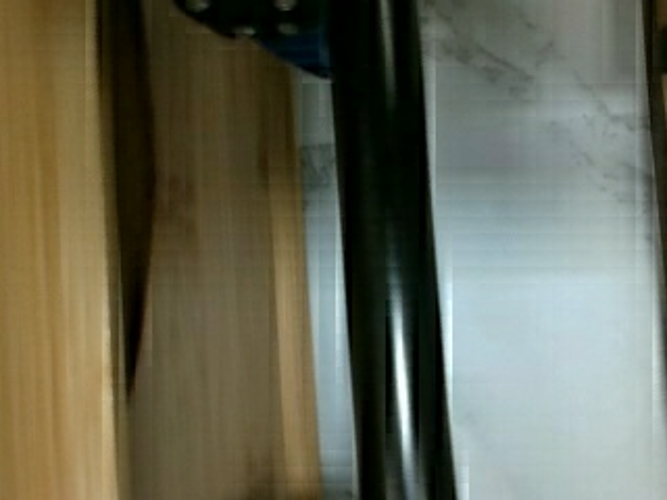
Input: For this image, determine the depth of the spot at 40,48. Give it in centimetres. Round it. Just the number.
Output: 11
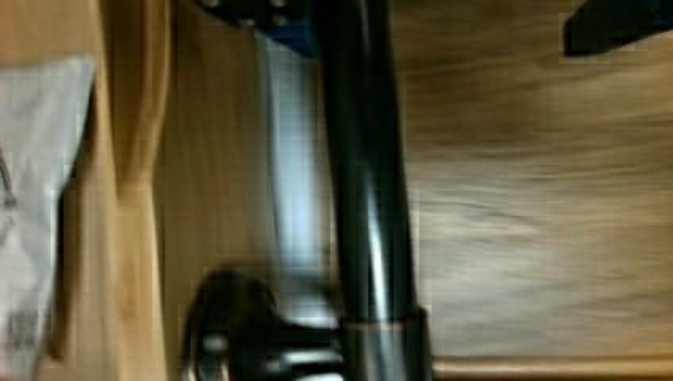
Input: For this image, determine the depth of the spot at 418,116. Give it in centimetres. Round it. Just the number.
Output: 21
